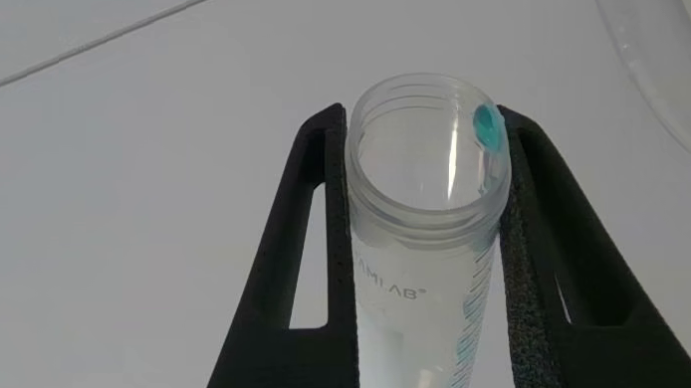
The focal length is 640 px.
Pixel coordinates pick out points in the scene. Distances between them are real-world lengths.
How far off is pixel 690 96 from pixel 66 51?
0.399 meters

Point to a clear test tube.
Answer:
(426, 237)

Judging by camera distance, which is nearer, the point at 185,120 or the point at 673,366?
the point at 673,366

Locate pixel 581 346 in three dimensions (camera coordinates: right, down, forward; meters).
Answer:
(0.028, 0.018, 0.075)

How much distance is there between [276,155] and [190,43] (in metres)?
0.097

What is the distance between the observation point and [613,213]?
35.7 centimetres

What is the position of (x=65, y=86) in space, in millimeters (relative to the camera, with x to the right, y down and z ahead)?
(-190, -74, 438)

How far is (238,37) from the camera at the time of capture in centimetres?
41.5

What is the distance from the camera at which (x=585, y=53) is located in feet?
1.207

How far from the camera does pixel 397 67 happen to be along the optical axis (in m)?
0.392

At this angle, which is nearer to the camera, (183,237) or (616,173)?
(616,173)

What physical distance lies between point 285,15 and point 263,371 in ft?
1.186

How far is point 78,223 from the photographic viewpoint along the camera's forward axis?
0.428 metres

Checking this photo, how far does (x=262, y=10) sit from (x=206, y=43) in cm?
4.3

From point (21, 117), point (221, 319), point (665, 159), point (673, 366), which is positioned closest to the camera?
point (673, 366)

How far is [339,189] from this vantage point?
11.1 centimetres

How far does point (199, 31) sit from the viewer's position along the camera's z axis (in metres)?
0.420

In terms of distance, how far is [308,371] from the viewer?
0.075 meters
